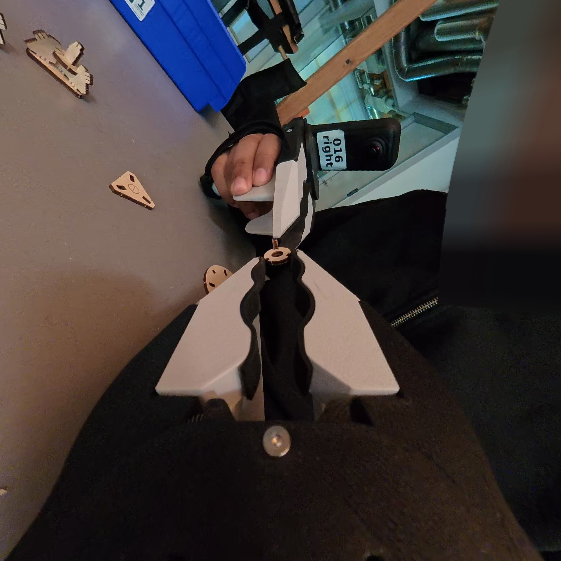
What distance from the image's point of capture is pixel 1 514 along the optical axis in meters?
0.063

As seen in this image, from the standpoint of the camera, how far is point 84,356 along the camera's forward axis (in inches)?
3.78

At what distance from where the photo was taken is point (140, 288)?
0.440ft

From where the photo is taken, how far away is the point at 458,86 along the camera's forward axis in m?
2.813

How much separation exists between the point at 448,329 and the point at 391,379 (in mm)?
200

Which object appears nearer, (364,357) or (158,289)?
(364,357)

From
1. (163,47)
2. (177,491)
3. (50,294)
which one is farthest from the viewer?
(163,47)

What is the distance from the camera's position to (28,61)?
0.144 meters

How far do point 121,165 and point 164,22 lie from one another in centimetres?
29.5

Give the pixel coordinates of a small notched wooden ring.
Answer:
[276,256]

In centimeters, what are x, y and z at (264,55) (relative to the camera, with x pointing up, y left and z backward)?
(464.8, 32.9, -486.0)

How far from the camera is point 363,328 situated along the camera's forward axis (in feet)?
0.274

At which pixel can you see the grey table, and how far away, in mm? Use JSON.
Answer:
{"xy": [76, 242], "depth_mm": 115}

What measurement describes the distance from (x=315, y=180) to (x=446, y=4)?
327.8 centimetres

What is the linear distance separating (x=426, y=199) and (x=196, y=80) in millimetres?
377

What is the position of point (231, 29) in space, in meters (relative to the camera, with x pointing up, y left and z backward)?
(4.480, 0.867, -4.194)

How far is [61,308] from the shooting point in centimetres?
9.7

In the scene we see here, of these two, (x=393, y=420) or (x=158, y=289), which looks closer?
(x=393, y=420)

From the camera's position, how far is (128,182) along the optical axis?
164 mm
